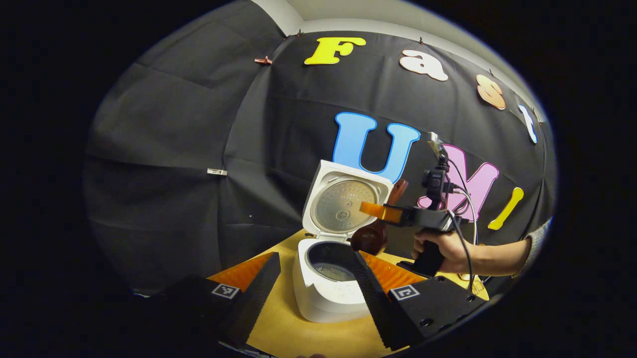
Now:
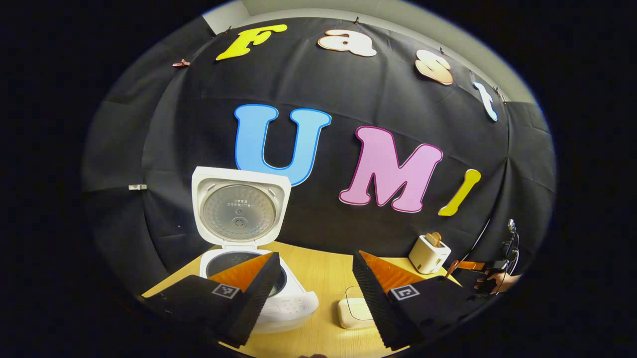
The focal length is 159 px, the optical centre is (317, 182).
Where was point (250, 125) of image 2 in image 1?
[350, 131]
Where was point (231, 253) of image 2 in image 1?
[325, 243]
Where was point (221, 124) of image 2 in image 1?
[320, 126]
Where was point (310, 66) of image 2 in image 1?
[399, 85]
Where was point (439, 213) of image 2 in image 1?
[488, 226]
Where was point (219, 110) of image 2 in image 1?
[317, 112]
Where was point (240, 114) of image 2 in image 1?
[341, 120]
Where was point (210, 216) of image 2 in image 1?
[320, 206]
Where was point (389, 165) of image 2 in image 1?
[460, 179]
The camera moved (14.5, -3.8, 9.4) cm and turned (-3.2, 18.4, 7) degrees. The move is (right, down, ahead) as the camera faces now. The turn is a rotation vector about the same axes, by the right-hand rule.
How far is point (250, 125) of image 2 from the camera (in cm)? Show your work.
Match in image 1: (350, 131)
Lens distortion: too large to triangulate
Estimated depth ≈ 48.5 cm
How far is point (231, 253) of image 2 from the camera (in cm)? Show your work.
Match in image 1: (325, 243)
Lens distortion: too large to triangulate
Estimated depth ≈ 36.0 cm
